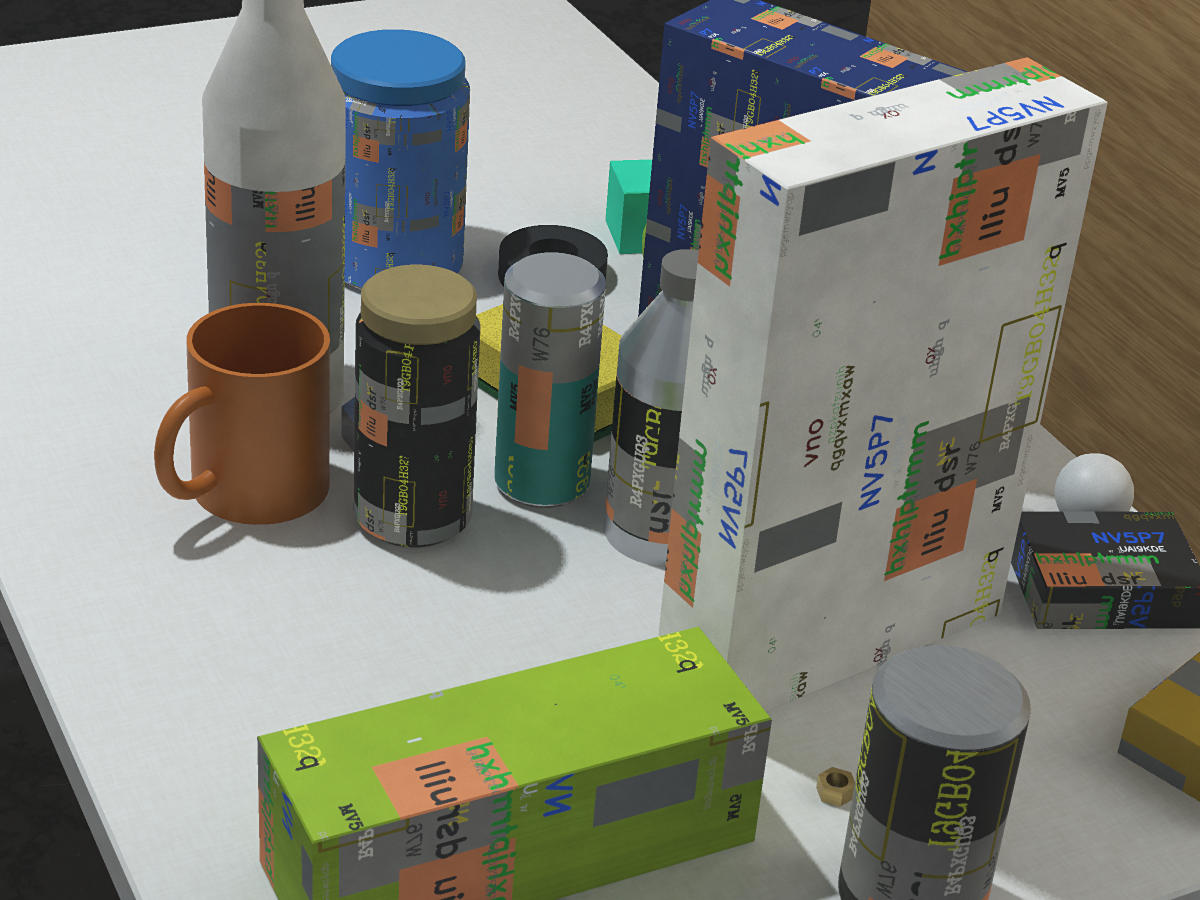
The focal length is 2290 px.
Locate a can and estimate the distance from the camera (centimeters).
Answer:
[548,378], 119.8 centimeters

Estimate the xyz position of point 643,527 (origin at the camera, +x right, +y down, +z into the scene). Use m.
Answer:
(0.023, 0.041, 1.202)

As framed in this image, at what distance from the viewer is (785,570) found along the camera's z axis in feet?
3.52

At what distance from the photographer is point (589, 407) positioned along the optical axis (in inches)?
48.15

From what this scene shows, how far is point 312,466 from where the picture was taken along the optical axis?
47.92 inches

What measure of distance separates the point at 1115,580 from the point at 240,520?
1.507 feet

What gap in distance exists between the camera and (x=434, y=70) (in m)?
1.36

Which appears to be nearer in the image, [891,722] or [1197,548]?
[891,722]

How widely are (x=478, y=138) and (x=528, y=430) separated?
450 millimetres

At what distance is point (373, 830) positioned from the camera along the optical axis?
93.1 cm

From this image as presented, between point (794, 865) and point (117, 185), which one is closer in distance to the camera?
point (794, 865)

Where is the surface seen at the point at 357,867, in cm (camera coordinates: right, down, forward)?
(-9.9, 17.1, 93.9)

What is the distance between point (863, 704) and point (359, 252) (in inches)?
18.25

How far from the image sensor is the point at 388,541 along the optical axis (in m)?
1.21

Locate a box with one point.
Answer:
(1107, 570)

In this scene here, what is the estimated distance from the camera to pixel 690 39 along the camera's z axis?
1.25 metres

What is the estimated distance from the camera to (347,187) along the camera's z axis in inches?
54.65

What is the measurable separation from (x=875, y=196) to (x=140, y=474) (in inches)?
18.70

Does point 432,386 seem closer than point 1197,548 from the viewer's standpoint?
Yes
